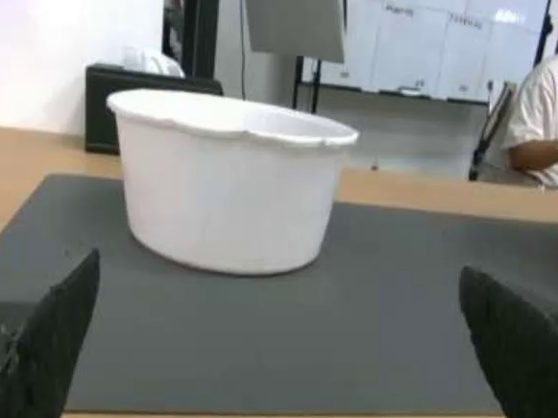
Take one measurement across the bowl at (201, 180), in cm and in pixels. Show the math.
Actual size ≈ 18.4 cm
Endpoints: (122, 167), (332, 203)
Size in pixels = sqrt((332 - 122)^2 + (203 - 167)^2) = 213 px
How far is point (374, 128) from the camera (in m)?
3.151
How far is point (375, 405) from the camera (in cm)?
27.6
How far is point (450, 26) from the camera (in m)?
2.926
